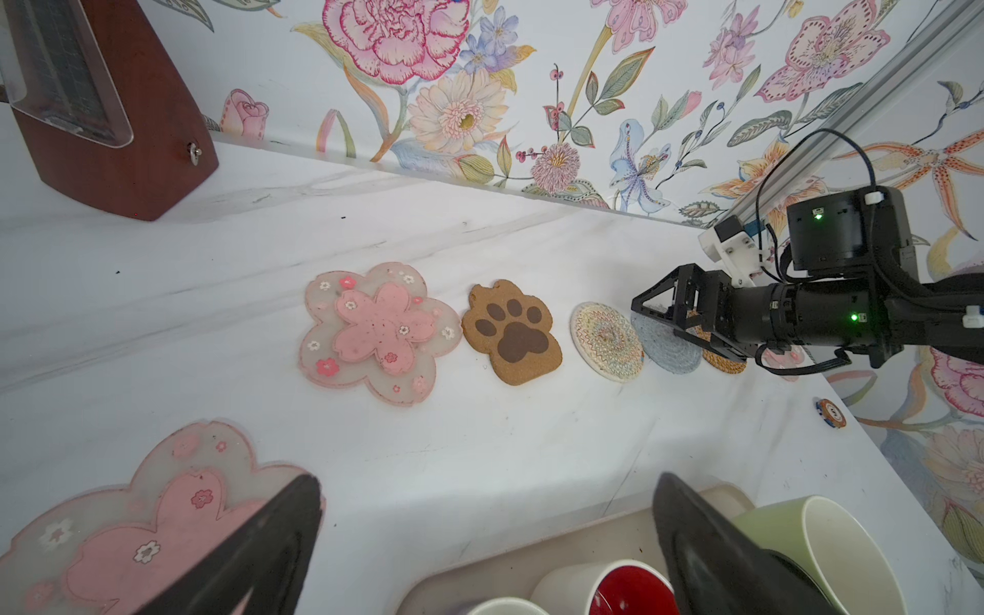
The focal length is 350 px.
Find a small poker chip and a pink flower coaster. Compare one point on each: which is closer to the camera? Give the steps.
Small poker chip: at (832, 415), depth: about 51.0 cm
Pink flower coaster: at (377, 338), depth: about 33.1 cm
Comparison: 33.1 < 51.0
Answer: pink flower coaster
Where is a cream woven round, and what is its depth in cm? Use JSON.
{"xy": [606, 340], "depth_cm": 43.5}
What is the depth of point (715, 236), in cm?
41.4
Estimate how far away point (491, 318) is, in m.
0.390
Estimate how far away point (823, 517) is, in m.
0.277
